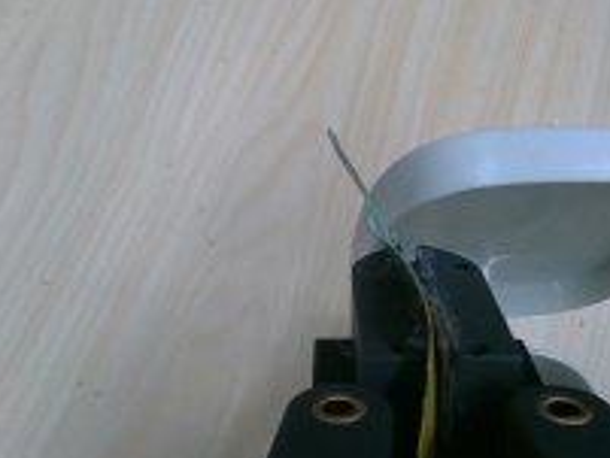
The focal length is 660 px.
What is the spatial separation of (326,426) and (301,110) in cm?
26.5

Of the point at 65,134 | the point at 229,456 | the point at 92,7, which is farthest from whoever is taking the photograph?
the point at 92,7

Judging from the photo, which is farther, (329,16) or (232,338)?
(329,16)

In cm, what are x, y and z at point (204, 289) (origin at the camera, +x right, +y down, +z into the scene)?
(-4.2, 2.6, 28.4)

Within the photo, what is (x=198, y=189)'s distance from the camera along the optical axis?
0.992 feet

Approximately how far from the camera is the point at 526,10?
35.7 cm

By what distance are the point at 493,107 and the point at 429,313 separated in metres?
0.26

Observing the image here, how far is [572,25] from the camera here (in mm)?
356

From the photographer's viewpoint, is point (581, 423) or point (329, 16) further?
point (329, 16)

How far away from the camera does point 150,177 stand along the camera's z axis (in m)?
0.30

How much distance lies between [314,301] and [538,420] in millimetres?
218

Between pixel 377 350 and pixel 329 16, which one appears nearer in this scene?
pixel 377 350

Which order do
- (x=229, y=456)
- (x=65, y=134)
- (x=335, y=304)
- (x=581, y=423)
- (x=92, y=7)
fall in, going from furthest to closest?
(x=92, y=7)
(x=65, y=134)
(x=335, y=304)
(x=229, y=456)
(x=581, y=423)

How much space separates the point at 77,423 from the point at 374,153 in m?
0.18

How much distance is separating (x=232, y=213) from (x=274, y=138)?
0.144 feet

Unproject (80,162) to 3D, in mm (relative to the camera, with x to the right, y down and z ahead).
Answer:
(-100, -30, 303)

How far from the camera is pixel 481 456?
0.263 feet

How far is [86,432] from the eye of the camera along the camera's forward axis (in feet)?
0.85

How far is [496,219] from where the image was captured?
138 millimetres

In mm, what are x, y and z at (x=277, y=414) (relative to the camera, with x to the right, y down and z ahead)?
(-11, 76, 266)

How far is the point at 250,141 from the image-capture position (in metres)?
0.31

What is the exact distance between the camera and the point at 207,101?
0.32 meters

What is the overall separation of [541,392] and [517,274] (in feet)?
0.33
